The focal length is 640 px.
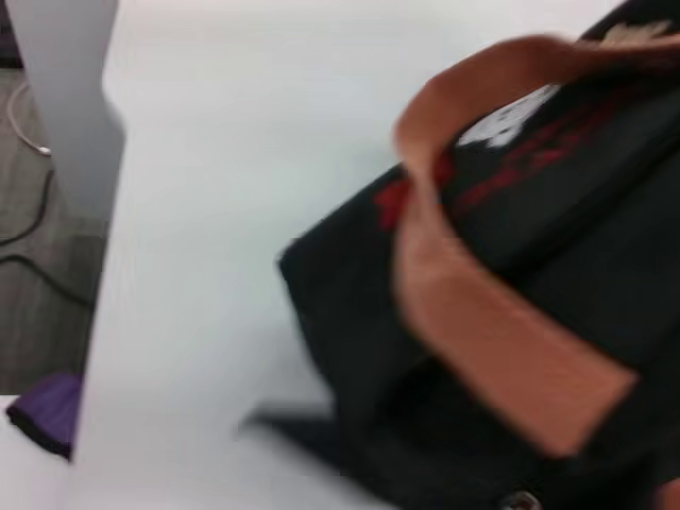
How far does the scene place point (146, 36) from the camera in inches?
20.96

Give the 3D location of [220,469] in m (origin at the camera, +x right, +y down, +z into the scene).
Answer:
(-0.066, 0.112, 0.340)

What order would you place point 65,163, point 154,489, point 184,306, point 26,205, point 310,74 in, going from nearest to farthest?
point 154,489, point 184,306, point 310,74, point 65,163, point 26,205

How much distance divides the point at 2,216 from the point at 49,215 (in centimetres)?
8.2

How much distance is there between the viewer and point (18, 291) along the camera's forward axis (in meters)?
1.143

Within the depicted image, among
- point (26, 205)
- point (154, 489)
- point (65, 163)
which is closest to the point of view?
point (154, 489)

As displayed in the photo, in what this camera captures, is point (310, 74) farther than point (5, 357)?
No

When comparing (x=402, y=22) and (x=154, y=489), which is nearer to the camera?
(x=154, y=489)

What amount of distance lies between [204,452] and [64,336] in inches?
34.14

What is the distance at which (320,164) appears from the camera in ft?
1.586

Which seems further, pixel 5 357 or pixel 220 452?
pixel 5 357

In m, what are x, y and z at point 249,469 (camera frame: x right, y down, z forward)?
(-0.052, 0.112, 0.342)

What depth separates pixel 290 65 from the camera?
545mm

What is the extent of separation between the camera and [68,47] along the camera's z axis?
0.853 metres

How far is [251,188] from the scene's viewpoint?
457mm

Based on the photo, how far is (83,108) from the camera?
952 millimetres

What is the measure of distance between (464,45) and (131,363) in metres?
0.425

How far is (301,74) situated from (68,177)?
27.84 inches

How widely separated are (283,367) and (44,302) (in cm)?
90.6

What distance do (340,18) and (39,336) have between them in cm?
80.4

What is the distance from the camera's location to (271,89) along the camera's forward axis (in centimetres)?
52.2

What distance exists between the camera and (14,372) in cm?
106.1

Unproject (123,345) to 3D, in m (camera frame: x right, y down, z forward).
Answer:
(-0.128, 0.051, 0.371)
